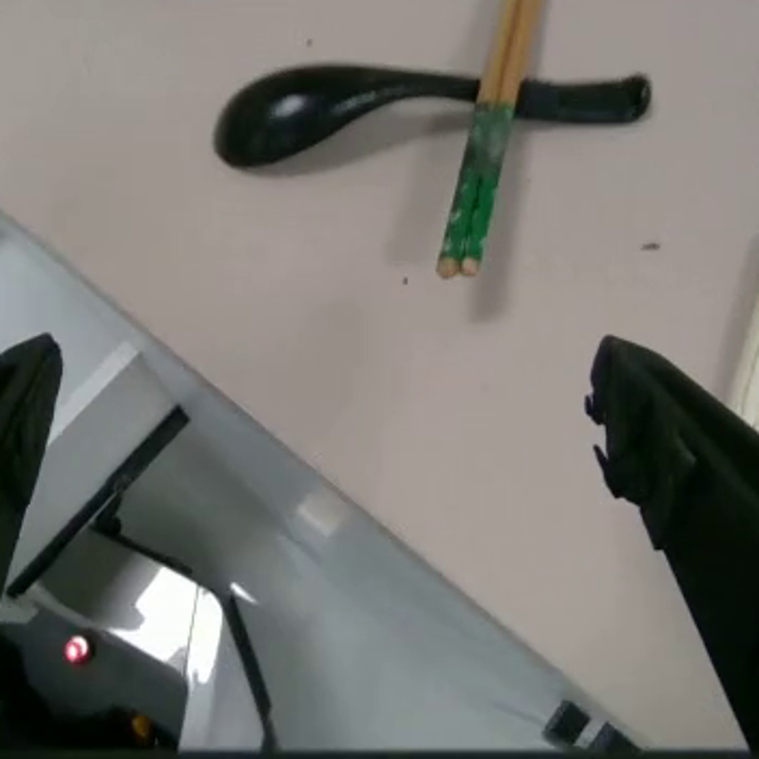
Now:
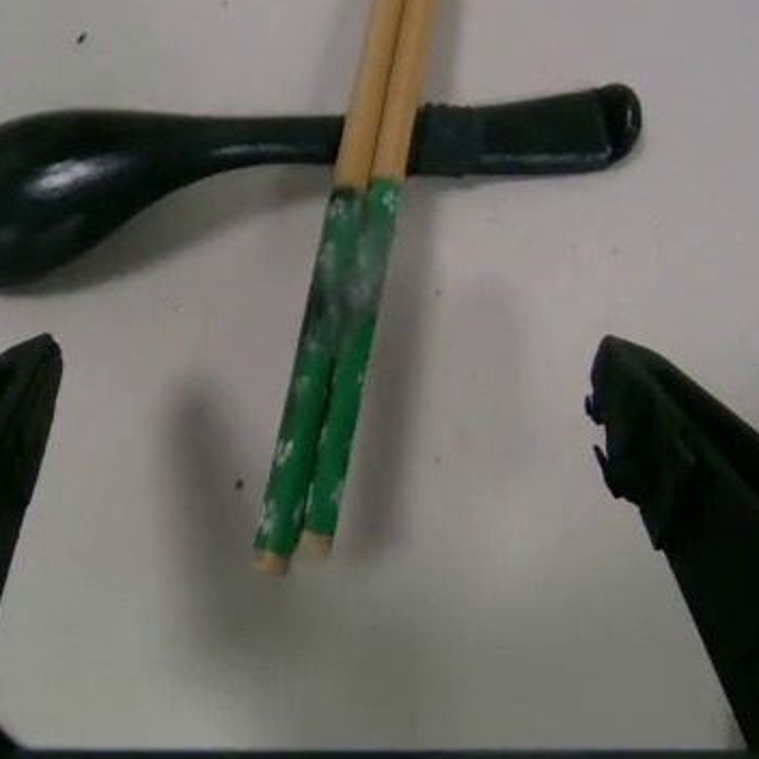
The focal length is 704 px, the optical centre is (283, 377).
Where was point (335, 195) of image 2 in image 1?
[477, 106]
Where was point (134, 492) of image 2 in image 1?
[334, 288]
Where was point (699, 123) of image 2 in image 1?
[686, 100]
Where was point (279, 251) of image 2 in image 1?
[429, 158]
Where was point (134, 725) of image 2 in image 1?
[328, 423]
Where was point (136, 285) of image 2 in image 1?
[339, 174]
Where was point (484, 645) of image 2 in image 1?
[555, 381]
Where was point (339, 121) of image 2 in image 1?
[474, 78]
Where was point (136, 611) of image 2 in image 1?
[332, 356]
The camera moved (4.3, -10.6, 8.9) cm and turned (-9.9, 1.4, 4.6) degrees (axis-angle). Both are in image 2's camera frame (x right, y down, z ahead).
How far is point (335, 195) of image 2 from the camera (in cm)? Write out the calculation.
Match in image 1: (477, 106)
Lens distortion: small
Without the rotation = (477, 106) rotated by (9.9, -1.4, -4.6) degrees = (446, -59)
Disparity in y = -59 - 195 = -254 px
Pixels from centre = -59 - 377 = -436 px
Depth = (focal length × move down - pixels from centre × move ahead) / disparity = (704 × (-10.6) - (-436) × 8.9) / (-254) = (-7462.4 - (-3880.4)) / (-254) = -3582 / (-254) = 14.1 cm
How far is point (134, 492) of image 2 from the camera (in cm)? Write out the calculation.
Match in image 1: (334, 288)
Lens distortion: small
Without the rotation = (334, 288) rotated by (9.9, -1.4, -4.6) degrees = (306, 157)
Disparity in y = 157 - 492 = -335 px
Pixels from centre = 157 - 377 = -220 px
Depth = (focal length × move down - pixels from centre × move ahead) / disparity = (704 × (-10.6) - (-220) × 8.9) / (-335) = (-7462.4 - (-1958)) / (-335) = -5504.4 / (-335) = 16.4 cm
